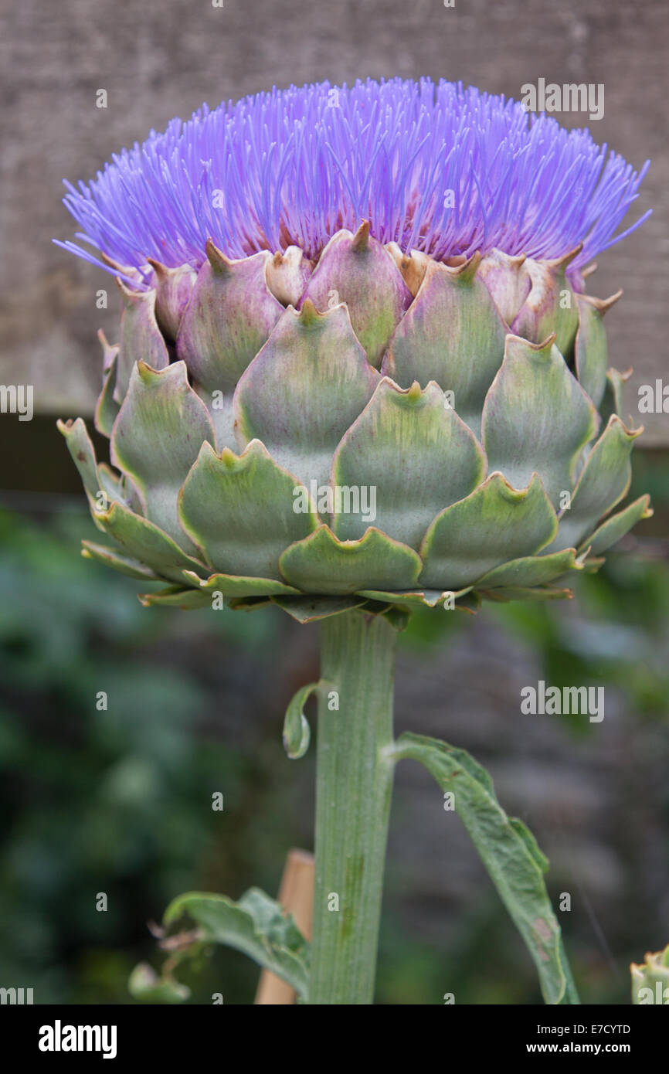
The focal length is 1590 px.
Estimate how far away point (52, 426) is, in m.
0.438
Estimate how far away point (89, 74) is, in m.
0.431
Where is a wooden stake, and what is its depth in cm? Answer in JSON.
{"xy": [302, 914], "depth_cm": 40.8}
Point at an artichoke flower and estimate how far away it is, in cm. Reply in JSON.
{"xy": [362, 427], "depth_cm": 32.7}
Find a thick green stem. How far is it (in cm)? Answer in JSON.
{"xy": [351, 804], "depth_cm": 36.9}
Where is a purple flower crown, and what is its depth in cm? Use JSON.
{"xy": [355, 178], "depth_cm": 33.6}
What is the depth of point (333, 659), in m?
0.370
